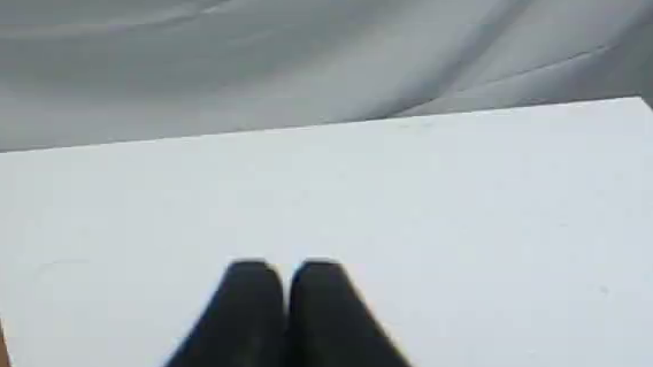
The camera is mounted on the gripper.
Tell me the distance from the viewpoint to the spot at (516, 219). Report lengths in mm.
Roughly 581 millimetres from the viewpoint.
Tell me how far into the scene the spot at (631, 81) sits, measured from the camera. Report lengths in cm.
About 131.3 centimetres from the camera.
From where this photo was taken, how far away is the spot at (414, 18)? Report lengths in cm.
123.4 centimetres from the camera.
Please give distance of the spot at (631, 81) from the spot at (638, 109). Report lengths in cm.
Straight line: 64.9 centimetres.
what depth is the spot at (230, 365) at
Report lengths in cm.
Roughly 9.1 centimetres from the viewpoint.
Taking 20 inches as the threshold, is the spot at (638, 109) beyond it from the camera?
yes
